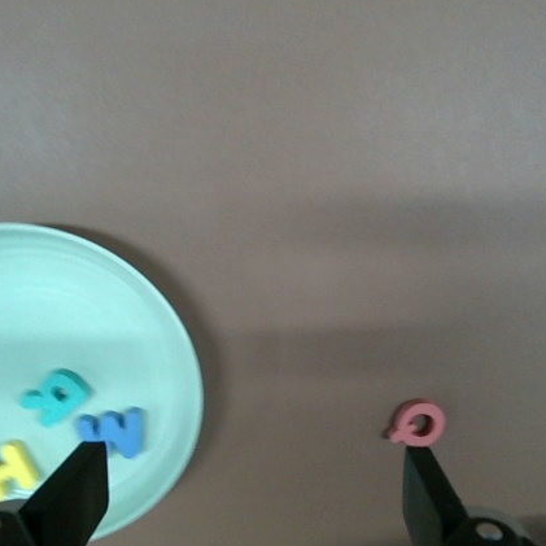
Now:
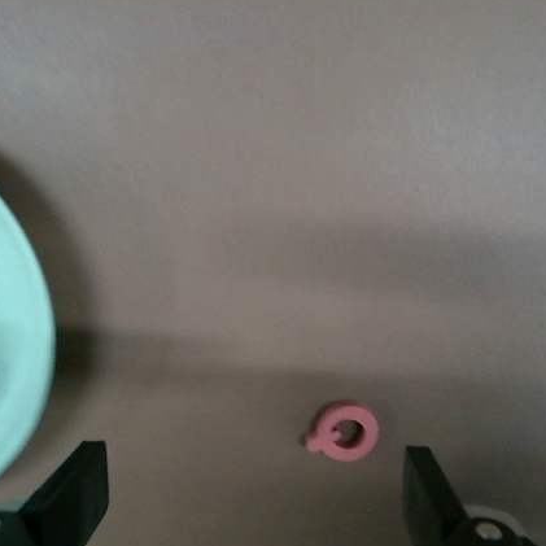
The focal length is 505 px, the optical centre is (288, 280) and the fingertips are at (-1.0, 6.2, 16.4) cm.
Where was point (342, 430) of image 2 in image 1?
[416, 423]
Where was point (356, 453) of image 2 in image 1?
[429, 439]
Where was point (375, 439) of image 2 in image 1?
[443, 425]
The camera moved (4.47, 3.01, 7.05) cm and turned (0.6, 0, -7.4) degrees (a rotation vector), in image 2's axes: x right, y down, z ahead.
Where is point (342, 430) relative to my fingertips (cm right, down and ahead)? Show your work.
Same point in image 1: (416, 423)
Lens distortion: small
Corrected for the turn = (416, 423) rotated by (-0.6, 0, 7.4) degrees = (397, 444)
Shift in x = 397 - 342 = 55 px
Pixels from centre = 397 - 288 = 109 px
Depth = (focal length * move right - pixels from centre * move ahead) / shift = (505 * 4.47 - 109 * 7.05) / 55 = (2257.35 - 768.45) / 55 = 1488.9 / 55 = 27.1 cm
Right of the camera = (x - centre x) * depth / focal length = (342 - 288) * 27.1 / 505 = 2.9 cm
Down from the camera = (y - centre y) * depth / focal length = (430 - 280) * 27.1 / 505 = 8.0 cm
From the fingertips = (right, down, depth) - fingertips = (2.9, 8.0, 27.1) - (-1.0, 6.2, 16.4) = (3.9, 1.8, 10.7) cm
Between the fingers? no
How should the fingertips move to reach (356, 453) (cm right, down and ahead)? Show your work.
Same point in image 1: (429, 439)
Lens distortion: small
Corrected for the turn = (429, 439) rotated by (-0.6, 0, 7.4) degrees = (407, 462)
Shift in x = 407 - 356 = 51 px
Pixels from centre = 407 - 288 = 119 px
Depth = (focal length * move right - pixels from centre * move ahead) / shift = (505 * 4.47 - 119 * 7.05) / 51 = (2257.35 - 838.95) / 51 = 1418.4 / 51 = 27.8 cm
Right of the camera = (x - centre x) * depth / focal length = (356 - 288) * 27.8 / 505 = 3.7 cm
Down from the camera = (y - centre y) * depth / focal length = (453 - 280) * 27.8 / 505 = 9.5 cm
From the fingertips = (right, down, depth) - fingertips = (3.7, 9.5, 27.8) - (-1.0, 6.2, 16.4) = (4.7, 3.3, 11.4) cm
Between the fingers? no
